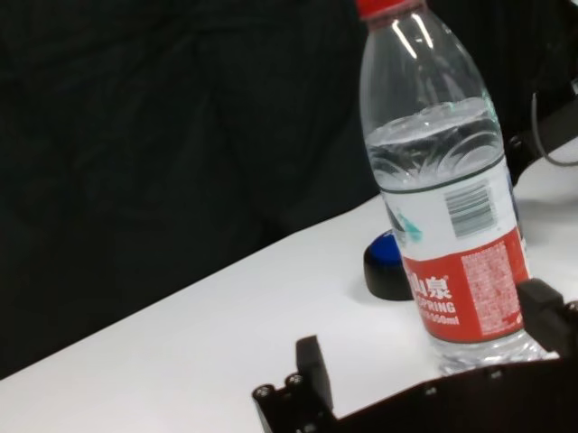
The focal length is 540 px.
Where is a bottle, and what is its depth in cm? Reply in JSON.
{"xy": [432, 133], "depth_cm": 25.0}
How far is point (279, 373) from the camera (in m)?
0.392
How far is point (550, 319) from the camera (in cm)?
16.9
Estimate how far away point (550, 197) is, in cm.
50.6
